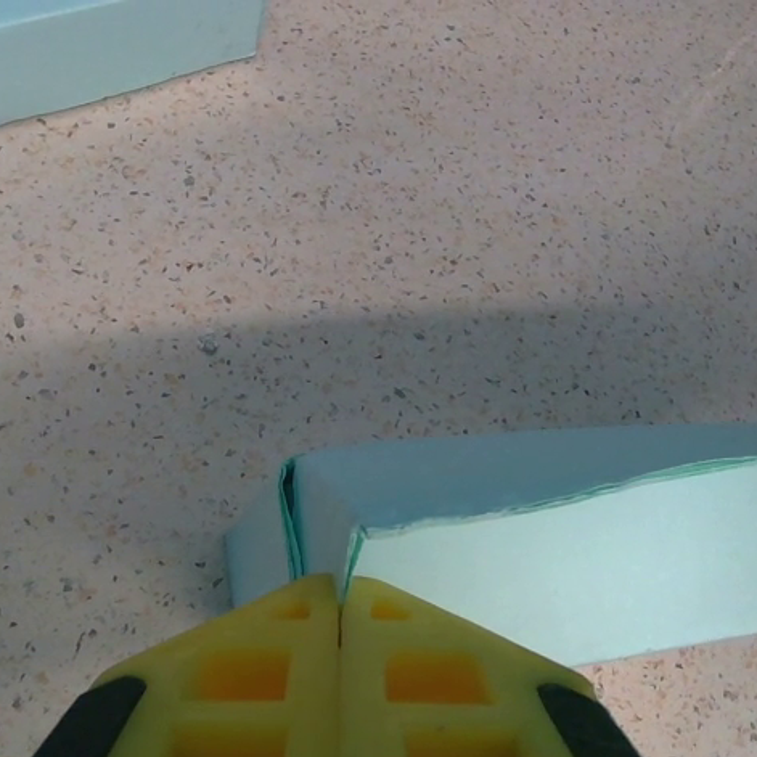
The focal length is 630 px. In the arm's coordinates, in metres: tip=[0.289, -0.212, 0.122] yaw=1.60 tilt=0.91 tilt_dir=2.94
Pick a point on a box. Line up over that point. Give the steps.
Box: at (576, 516)
Spot straight below the gripper: (242, 631)
Offset right in the image ≈ 0.042 m
Offset up in the image ≈ 0.016 m
Image right, in the arm's axes = (cos(yaw), sin(yaw)) = (cos(1.60), sin(1.60)) = (-0.029, 1.000)
Image up, in the arm's axes = (-sin(yaw), cos(yaw)) = (-1.000, -0.029)
Move = offset right × image right + offset up × image up = 0.042 × (-0.029, 1.000) + 0.016 × (-1.000, -0.029) = (-0.017, 0.042) m
New position = tip + move = (0.289, -0.212) + (-0.017, 0.042) = (0.272, -0.170) m
Distance to move = √((-0.017)² + 0.042²) = 0.045 m
Lined up already (within 0.02 m)? 0.045 ≥ 0.02, so no
